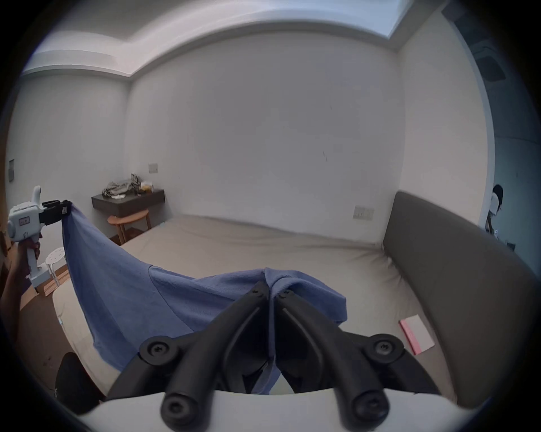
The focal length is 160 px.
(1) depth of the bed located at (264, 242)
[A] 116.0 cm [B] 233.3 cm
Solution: [A] 116.0 cm
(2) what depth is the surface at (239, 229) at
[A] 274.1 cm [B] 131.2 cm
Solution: [B] 131.2 cm
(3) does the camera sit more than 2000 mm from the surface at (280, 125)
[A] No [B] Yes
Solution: [A] No
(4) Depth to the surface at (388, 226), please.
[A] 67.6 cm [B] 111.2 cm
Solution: [B] 111.2 cm
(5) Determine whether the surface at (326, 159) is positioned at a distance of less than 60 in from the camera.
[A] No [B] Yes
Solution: [B] Yes
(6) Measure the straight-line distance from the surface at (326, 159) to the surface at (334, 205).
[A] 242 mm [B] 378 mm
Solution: [B] 378 mm
